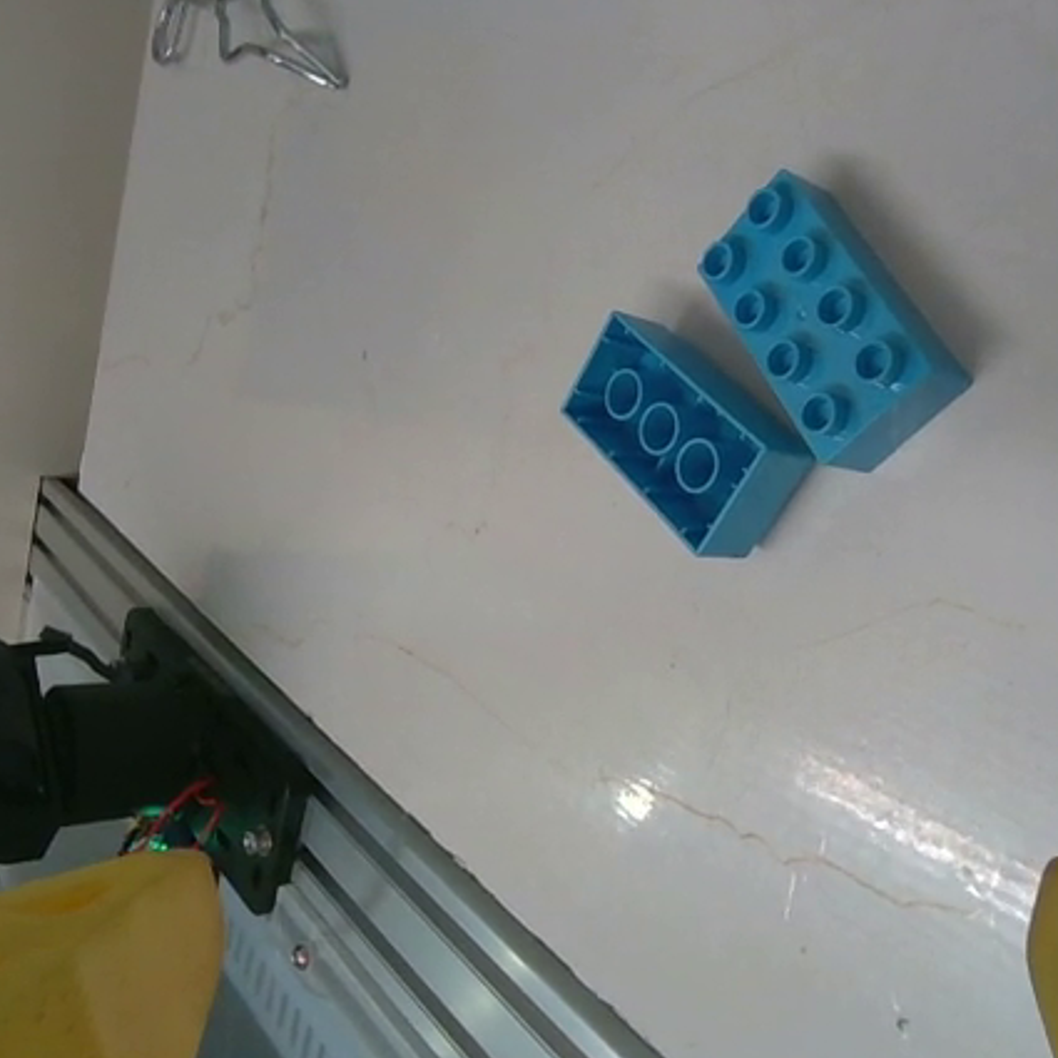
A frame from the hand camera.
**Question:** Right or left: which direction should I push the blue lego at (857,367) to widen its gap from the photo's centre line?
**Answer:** Right

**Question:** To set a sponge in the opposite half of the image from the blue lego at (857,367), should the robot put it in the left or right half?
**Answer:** Left

